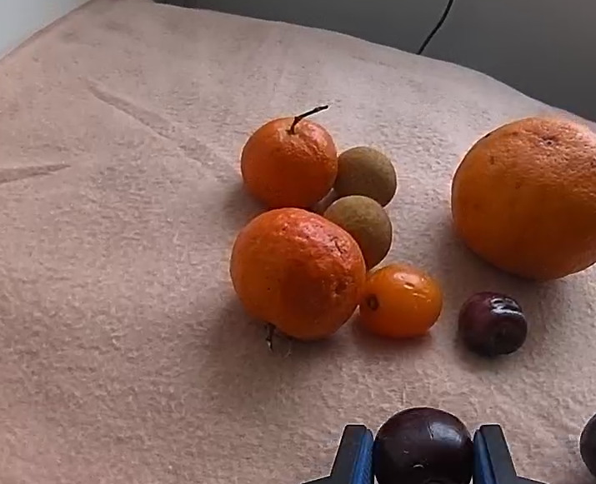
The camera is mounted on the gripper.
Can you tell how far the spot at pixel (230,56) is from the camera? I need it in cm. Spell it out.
twenty-nine centimetres
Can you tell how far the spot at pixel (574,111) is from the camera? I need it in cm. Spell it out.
forty-eight centimetres
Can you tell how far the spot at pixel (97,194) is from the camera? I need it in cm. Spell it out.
nineteen centimetres
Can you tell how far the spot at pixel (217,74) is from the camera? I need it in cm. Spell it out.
twenty-seven centimetres
